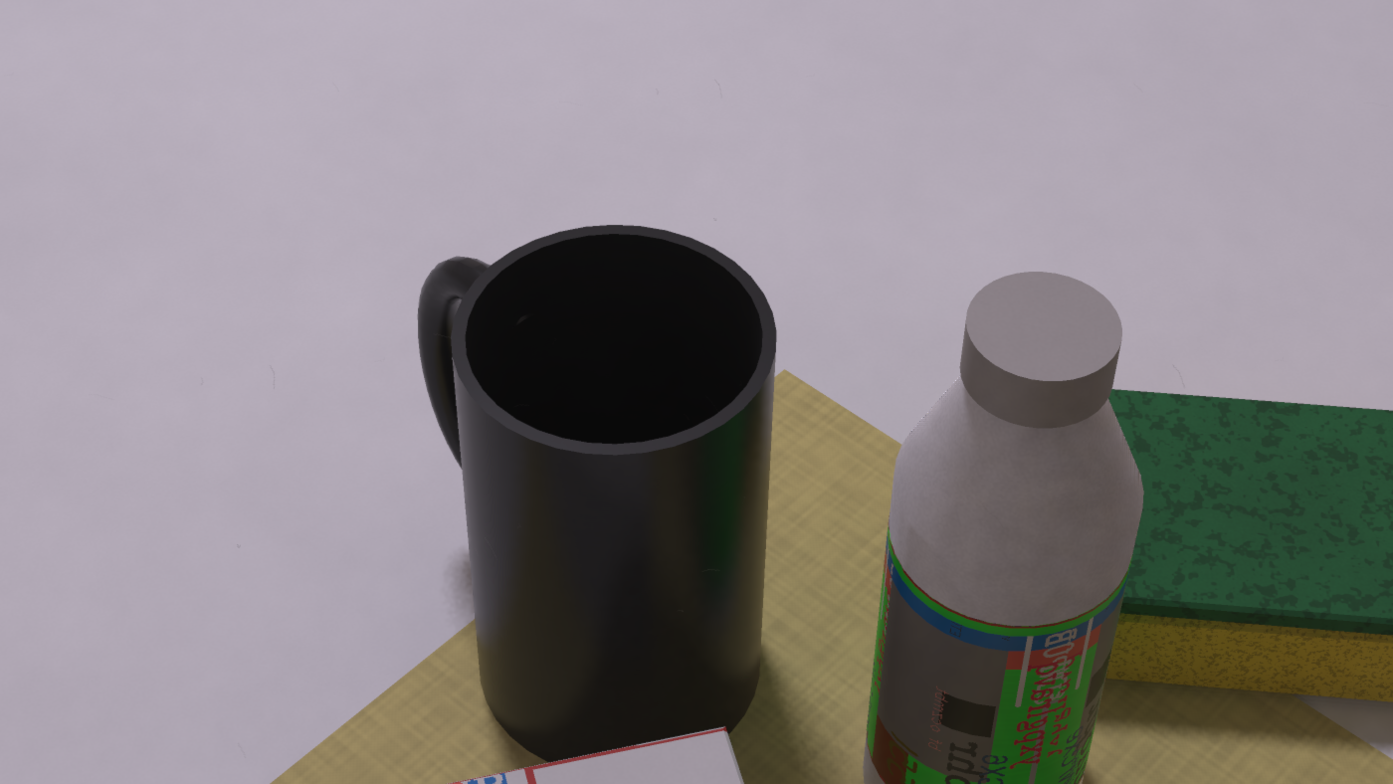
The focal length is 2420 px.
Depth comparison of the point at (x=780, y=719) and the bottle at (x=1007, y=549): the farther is the point at (x=780, y=719).
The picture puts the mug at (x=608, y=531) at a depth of 50.8 centimetres.
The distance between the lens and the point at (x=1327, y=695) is 58.8 centimetres.
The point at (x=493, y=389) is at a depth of 54.7 centimetres.
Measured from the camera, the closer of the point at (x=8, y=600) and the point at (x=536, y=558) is the point at (x=536, y=558).
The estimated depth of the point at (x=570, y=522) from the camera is 50.8 centimetres.
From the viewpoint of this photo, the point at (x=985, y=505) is 47.7 centimetres away.
